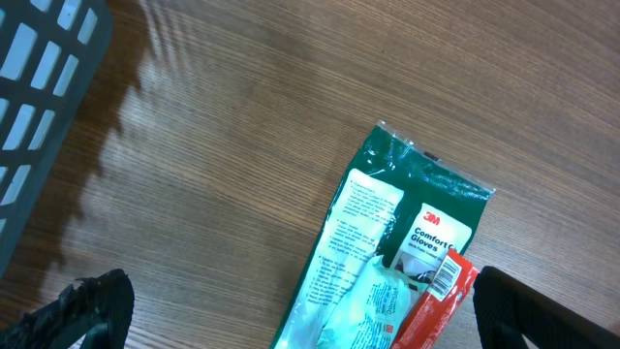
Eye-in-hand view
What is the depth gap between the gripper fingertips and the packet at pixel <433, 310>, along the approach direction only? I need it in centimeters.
10 cm
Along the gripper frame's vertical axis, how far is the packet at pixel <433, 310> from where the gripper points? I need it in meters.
down 0.12 m
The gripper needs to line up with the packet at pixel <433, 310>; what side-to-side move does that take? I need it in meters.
right 0.09 m
